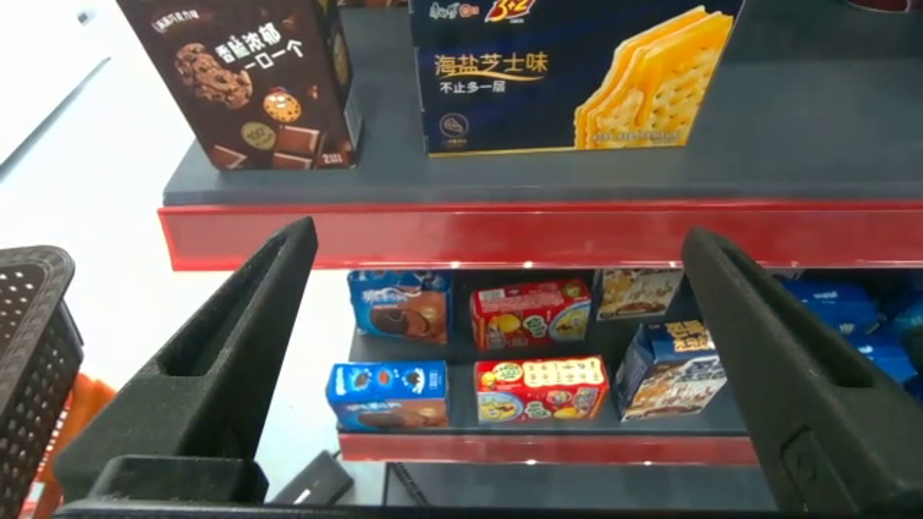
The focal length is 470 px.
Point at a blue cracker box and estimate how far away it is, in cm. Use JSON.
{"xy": [385, 395], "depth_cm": 50.7}
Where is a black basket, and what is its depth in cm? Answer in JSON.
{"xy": [39, 338], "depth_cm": 29.0}
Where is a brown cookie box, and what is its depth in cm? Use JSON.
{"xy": [248, 55], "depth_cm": 22.5}
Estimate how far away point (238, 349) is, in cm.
8.5
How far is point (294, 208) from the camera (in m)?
0.26
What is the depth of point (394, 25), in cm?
38.4
